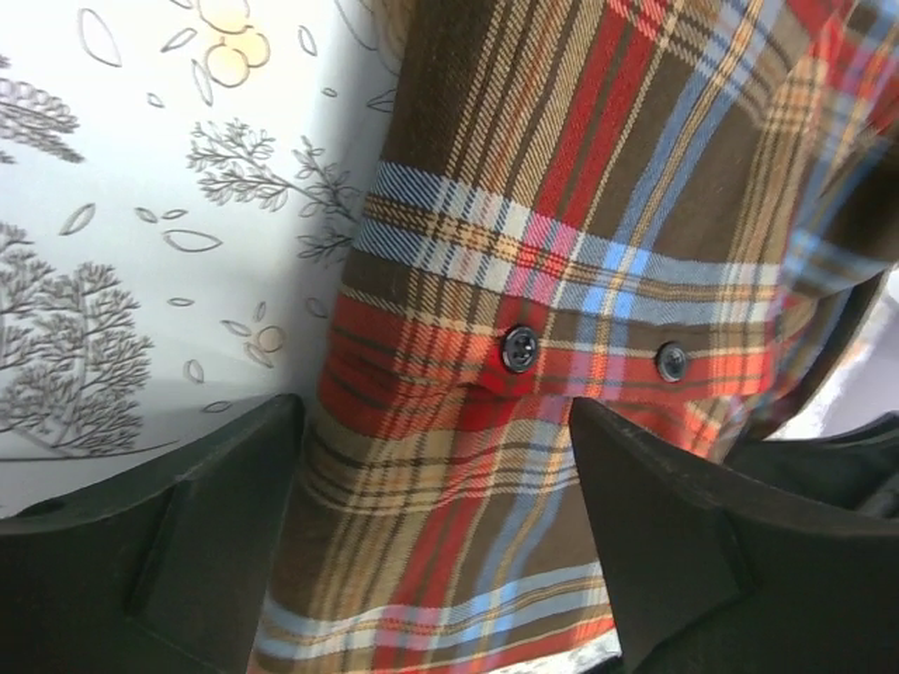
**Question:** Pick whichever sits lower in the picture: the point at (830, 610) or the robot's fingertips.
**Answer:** the point at (830, 610)

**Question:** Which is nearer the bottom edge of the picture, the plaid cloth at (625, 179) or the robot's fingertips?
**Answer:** the robot's fingertips

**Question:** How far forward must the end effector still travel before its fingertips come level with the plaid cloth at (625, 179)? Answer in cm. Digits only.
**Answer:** 4.0

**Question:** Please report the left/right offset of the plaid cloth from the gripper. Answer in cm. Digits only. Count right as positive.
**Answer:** +4.9

